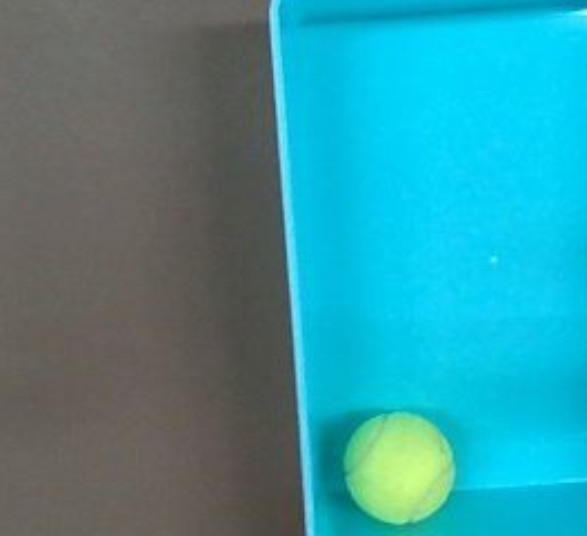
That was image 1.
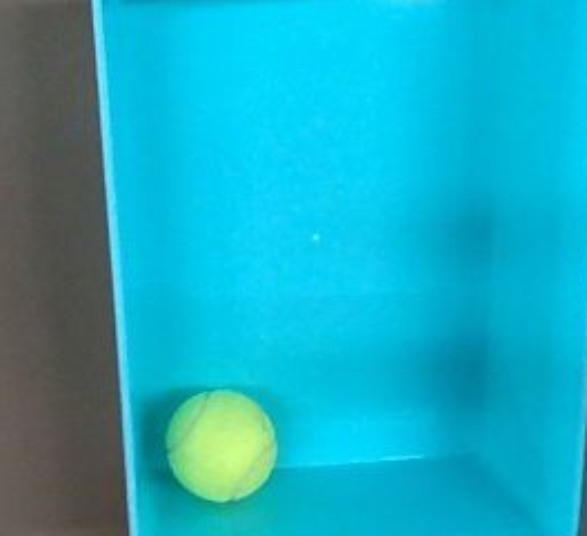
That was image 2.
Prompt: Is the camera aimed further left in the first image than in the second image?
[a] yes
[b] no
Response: a

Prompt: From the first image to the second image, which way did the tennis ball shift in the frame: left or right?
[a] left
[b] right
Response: a

